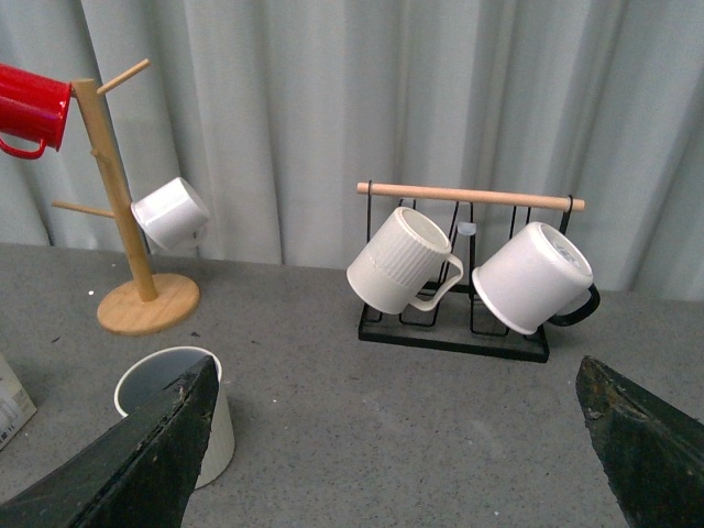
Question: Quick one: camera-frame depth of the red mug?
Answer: Depth: 41.3 cm.

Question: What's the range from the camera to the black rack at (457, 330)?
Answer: Somewhere near 55.2 cm.

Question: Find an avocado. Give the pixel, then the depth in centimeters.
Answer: I can't tell, because I don't see any avocado.

